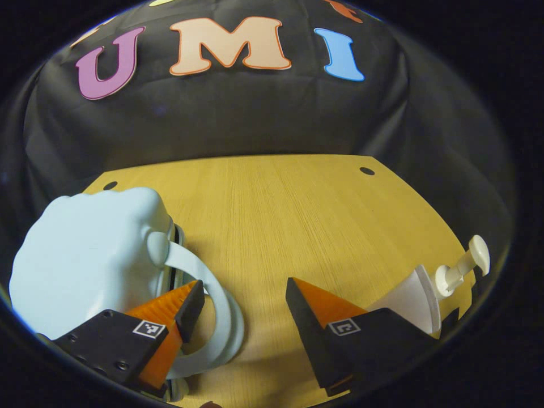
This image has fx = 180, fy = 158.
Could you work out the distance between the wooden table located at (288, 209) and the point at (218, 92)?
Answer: roughly 0.390 metres
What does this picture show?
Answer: A fisheye view of a gripper with black and orange fingers over a wooden table, with a pale blue object with a curved handle on the left, a white object on the right, and colorful letters on a dark cloth behind.
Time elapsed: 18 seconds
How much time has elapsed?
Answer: 18 seconds
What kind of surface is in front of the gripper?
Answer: A light wooden tabletop
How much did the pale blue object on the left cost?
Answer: The photo doesn't show its price, so I can't tell.
